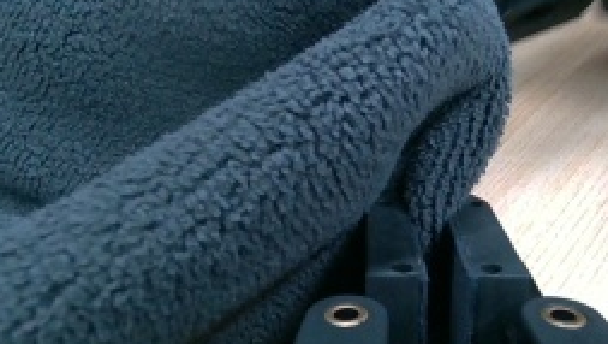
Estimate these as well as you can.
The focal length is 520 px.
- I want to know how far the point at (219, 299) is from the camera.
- 7.7 cm
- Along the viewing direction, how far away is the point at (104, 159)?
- 13.8 cm
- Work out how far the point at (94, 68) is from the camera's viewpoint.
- 12.6 cm
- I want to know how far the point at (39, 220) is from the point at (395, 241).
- 5.2 cm
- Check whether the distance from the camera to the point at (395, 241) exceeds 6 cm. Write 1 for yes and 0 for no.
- 1
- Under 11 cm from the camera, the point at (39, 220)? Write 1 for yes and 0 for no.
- 1
